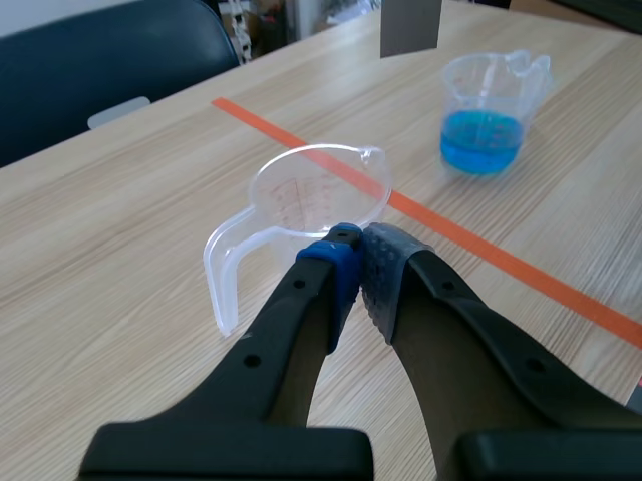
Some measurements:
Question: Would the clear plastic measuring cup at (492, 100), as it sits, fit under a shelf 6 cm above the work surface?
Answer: No

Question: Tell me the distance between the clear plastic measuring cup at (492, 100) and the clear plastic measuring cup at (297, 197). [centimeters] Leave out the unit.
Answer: 19.2

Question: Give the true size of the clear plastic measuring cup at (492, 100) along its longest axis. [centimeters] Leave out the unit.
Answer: 11.1

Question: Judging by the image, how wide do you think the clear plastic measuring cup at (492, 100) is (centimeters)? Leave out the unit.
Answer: 7.8

